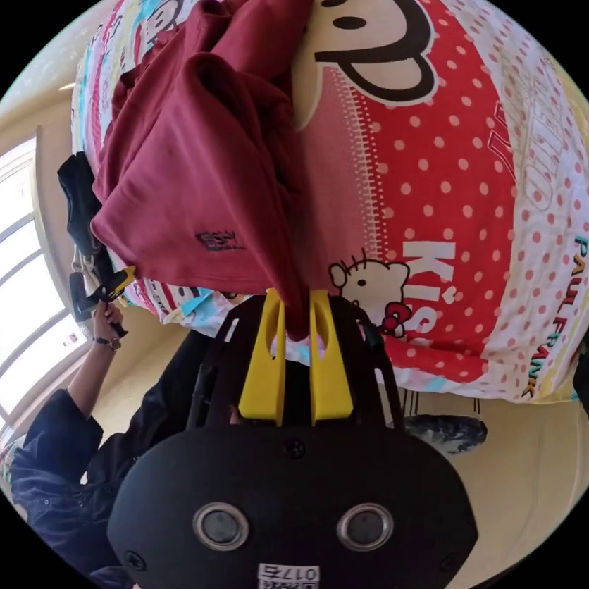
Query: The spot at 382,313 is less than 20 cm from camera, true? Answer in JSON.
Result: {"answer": true}
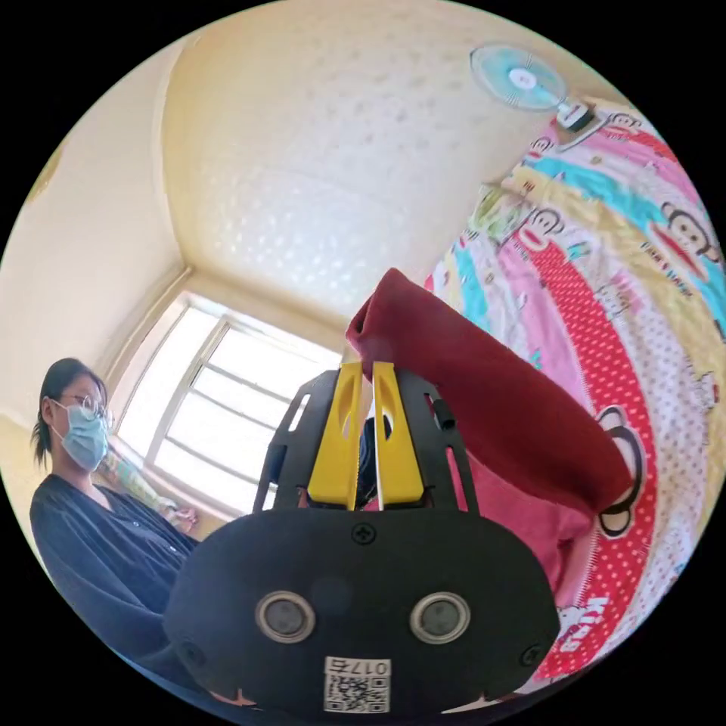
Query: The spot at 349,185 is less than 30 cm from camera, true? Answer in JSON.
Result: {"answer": false}
